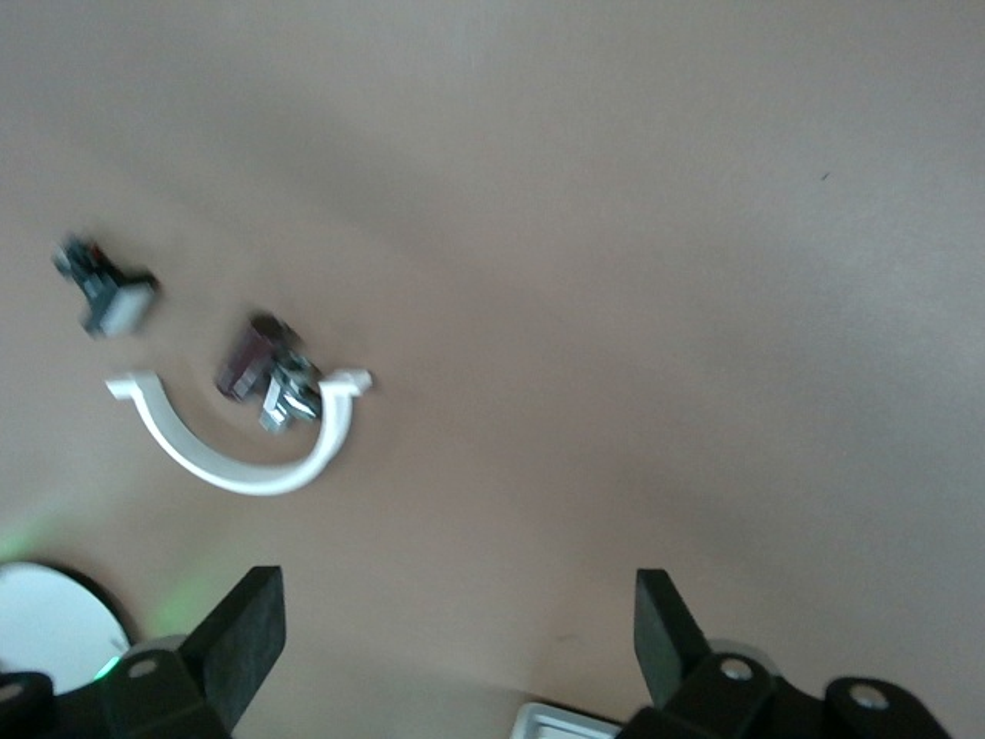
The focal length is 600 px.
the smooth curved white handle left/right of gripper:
left
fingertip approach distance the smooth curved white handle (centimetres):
28.5
